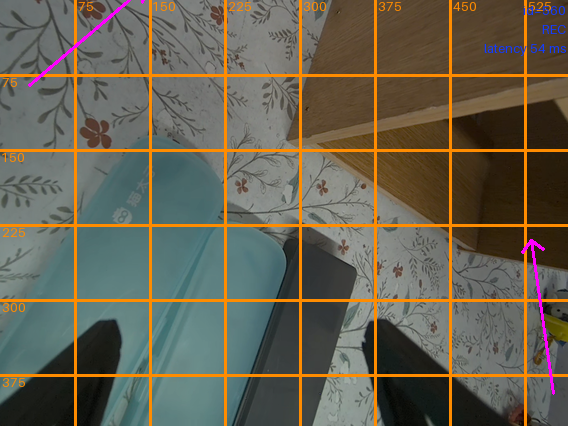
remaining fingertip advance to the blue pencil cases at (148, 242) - 8.4 cm
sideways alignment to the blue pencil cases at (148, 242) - 6.8 cm left
